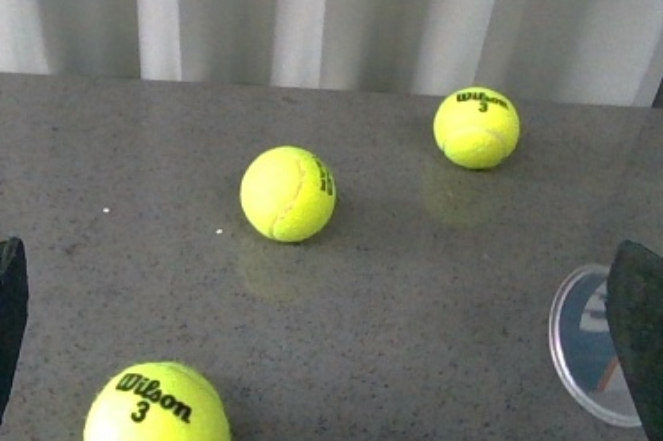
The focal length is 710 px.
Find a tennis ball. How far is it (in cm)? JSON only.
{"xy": [159, 431], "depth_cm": 31.2}
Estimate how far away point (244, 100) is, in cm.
68.9
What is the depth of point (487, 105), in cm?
58.0
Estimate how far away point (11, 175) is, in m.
0.563
